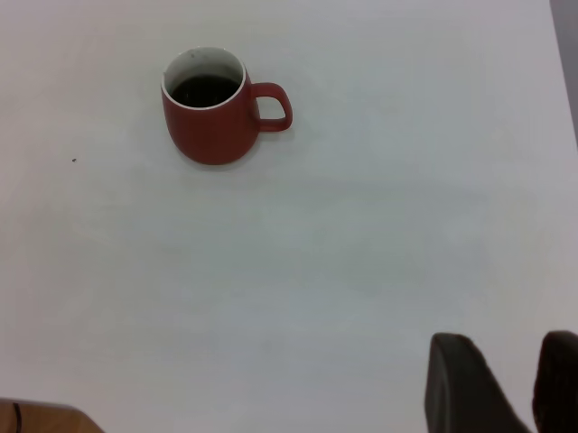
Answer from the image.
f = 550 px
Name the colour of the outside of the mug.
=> The outside of the mug is dark red.
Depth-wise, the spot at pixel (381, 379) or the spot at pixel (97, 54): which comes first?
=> spot at pixel (381, 379)
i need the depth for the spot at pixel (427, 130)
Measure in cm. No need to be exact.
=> 59
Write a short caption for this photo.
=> A lone mug sits on a pale tabletop, seen from above with black gripper fingers at the edge of the view.
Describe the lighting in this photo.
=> The lighting is soft and fairly even, with no harsh shadows on the pale surface.
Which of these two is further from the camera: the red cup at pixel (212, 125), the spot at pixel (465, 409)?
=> red cup at pixel (212, 125)
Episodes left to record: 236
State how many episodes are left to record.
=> There are 236 episodes left to record.
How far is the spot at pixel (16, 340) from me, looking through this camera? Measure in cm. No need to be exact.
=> 48
